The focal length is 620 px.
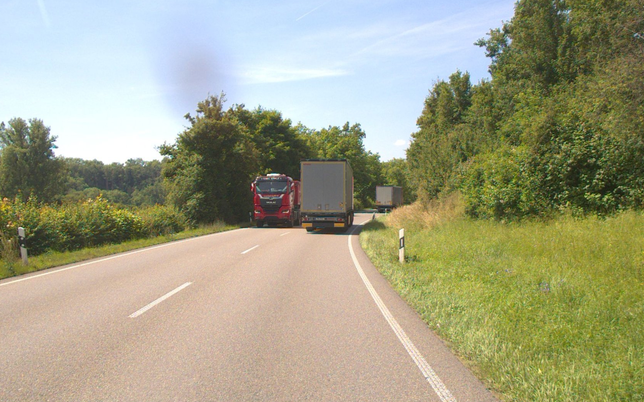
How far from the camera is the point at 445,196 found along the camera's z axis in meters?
33.6

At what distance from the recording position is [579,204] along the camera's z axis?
66.2 feet

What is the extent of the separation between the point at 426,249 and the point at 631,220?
5.61 metres

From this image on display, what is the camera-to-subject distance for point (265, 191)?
4321 centimetres

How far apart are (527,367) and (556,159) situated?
1589cm

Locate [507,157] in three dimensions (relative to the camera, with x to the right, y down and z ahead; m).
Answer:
(6.70, -1.48, 22.54)

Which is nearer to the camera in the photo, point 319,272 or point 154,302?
point 154,302

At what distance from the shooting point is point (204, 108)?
149 feet

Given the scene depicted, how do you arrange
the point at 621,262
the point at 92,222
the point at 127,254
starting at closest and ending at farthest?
the point at 621,262 < the point at 127,254 < the point at 92,222

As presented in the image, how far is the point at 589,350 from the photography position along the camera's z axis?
6026 millimetres

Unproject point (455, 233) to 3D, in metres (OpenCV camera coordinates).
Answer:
(4.87, 1.14, 22.87)

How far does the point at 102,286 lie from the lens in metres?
11.7

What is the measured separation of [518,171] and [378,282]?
34.8 feet

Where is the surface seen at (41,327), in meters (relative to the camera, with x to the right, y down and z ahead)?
(-3.55, 1.53, 7.78)

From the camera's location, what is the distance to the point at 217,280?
12753 mm

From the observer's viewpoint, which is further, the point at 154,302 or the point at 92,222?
the point at 92,222

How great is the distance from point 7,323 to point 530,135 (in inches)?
734

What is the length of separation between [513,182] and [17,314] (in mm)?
17199

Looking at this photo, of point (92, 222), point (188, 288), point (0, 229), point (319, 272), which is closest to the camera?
point (188, 288)

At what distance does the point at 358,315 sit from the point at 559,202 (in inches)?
560

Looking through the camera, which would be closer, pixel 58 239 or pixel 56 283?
pixel 56 283

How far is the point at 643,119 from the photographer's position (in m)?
20.3

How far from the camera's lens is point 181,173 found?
45.2 metres
